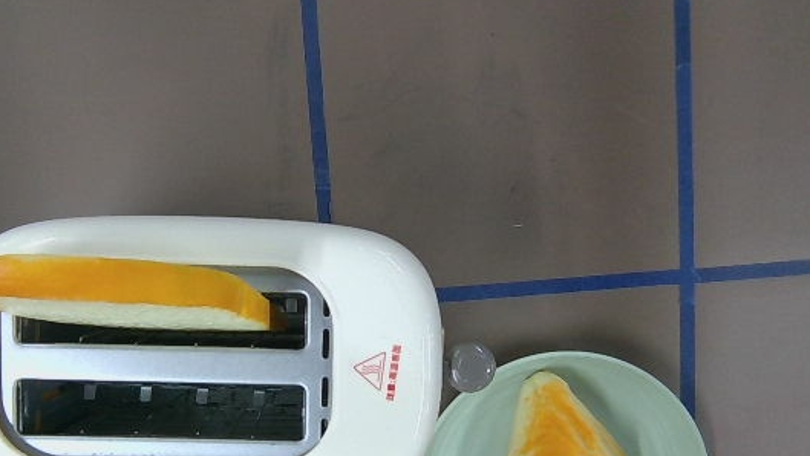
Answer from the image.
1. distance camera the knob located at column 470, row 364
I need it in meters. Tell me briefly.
The knob located at column 470, row 364 lies at roughly 0.337 meters from the camera.
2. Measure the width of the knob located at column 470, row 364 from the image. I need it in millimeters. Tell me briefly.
For the knob located at column 470, row 364, the width is 23 millimeters.
